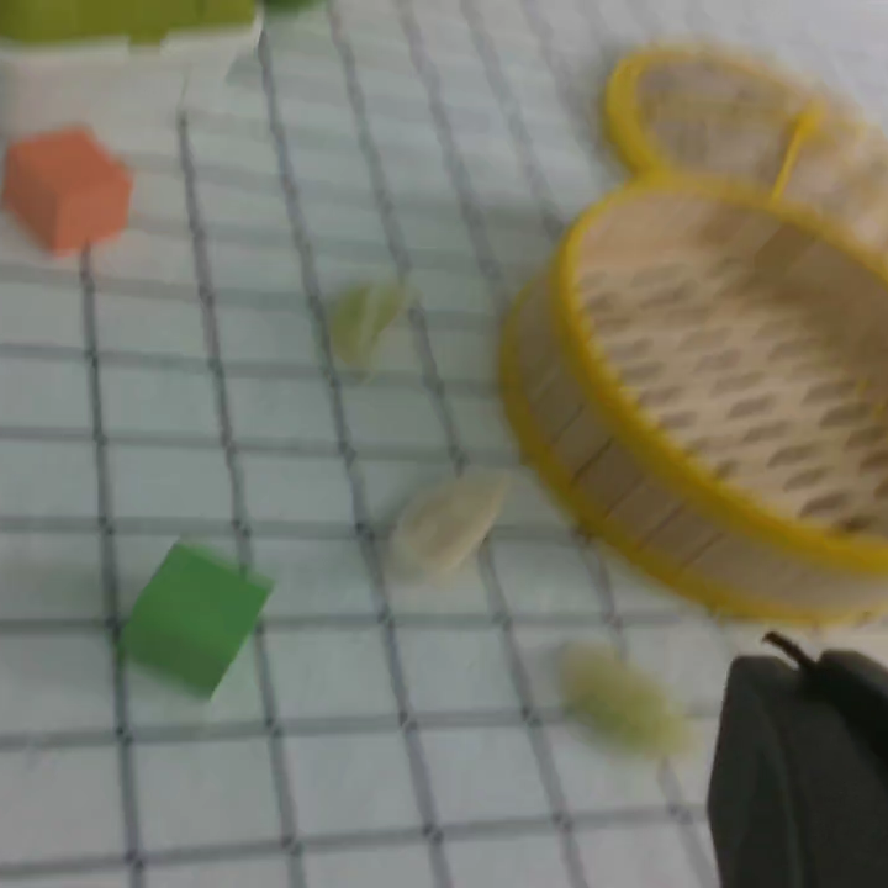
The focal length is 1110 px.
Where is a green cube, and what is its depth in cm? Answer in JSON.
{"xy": [201, 600], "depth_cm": 34.1}
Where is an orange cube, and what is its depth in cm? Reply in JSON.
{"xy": [64, 183], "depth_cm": 42.9}
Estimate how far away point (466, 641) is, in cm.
40.5
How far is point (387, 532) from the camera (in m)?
0.421
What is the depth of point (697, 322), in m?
0.518
